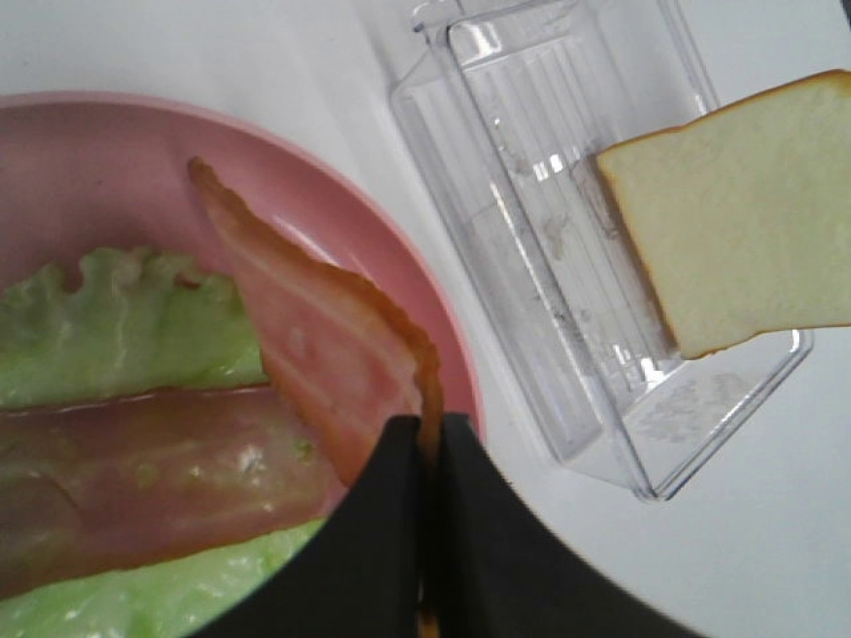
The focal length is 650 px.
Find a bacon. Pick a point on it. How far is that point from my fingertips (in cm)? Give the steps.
Where the fingertips would meet: pixel (422, 462), depth ~ 12.1 cm
Bacon: pixel (134, 481), depth ~ 16.5 cm
Ahead = object depth - fingertip depth = 16.5 - 12.1 = 4.4 cm
Right of the fingertips ~ -7.2 cm
Down from the fingertips ~ 1.6 cm
Total distance = sqrt(ahead**2 + right**2 + down**2) = sqrt(4.4**2 + (-7.2)**2 + 1.6**2) = 8.6 cm
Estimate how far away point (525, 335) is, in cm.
26.8
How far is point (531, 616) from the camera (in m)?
0.061
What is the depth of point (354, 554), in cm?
7.4
